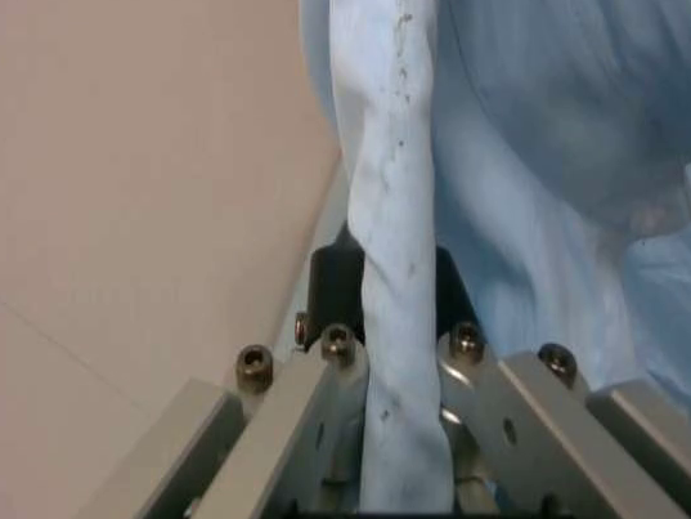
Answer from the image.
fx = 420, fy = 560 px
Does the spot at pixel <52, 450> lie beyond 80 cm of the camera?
No.
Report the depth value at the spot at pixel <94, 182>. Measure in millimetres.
About 421 mm.
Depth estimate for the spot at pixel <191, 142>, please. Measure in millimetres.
About 507 mm.
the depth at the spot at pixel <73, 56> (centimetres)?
About 41.8 cm.
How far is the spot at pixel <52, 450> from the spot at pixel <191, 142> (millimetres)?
About 284 mm.
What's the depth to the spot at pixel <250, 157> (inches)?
About 22.5 in.
